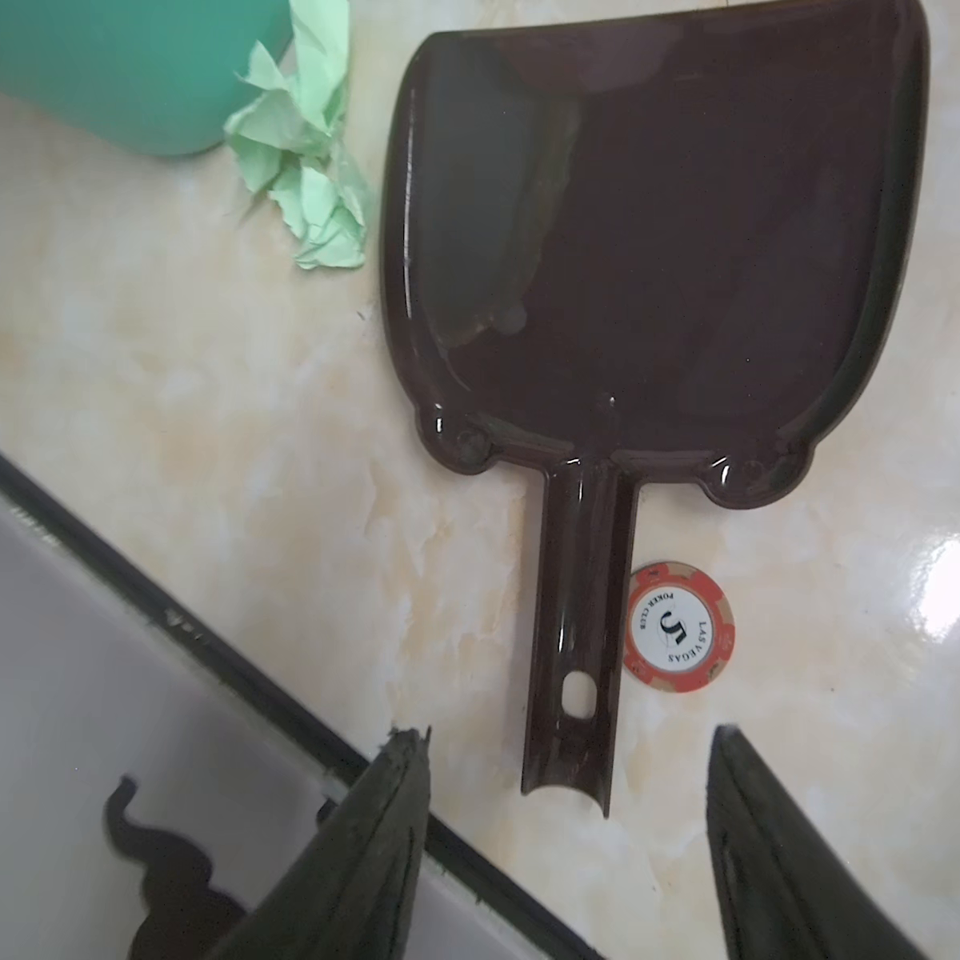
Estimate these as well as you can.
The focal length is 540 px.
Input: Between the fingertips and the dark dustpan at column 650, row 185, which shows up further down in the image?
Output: the fingertips
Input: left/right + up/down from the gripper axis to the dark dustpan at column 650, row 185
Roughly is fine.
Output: right 3 centimetres, then up 8 centimetres
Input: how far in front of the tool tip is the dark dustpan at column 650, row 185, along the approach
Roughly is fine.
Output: 13 centimetres
